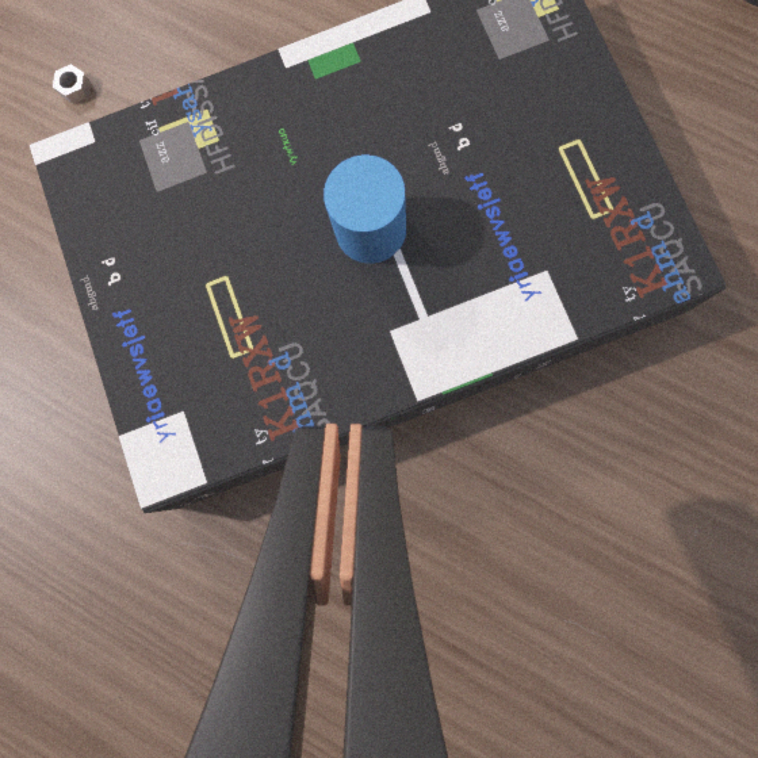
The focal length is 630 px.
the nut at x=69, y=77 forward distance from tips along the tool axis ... 21 cm
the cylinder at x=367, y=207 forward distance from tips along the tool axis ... 10 cm
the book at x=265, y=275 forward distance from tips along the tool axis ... 10 cm
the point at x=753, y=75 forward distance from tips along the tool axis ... 20 cm
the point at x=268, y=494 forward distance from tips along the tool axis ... 6 cm
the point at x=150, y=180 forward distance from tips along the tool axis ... 13 cm
